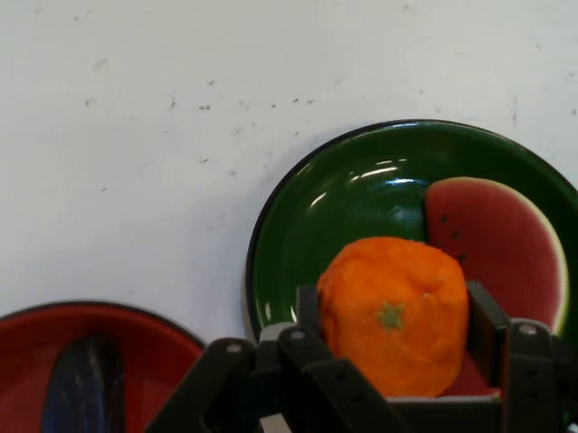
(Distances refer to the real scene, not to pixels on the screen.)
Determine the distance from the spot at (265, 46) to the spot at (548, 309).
29 cm

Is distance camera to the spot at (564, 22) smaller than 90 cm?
yes

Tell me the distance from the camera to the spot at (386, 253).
17 cm

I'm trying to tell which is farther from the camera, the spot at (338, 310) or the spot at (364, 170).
the spot at (364, 170)

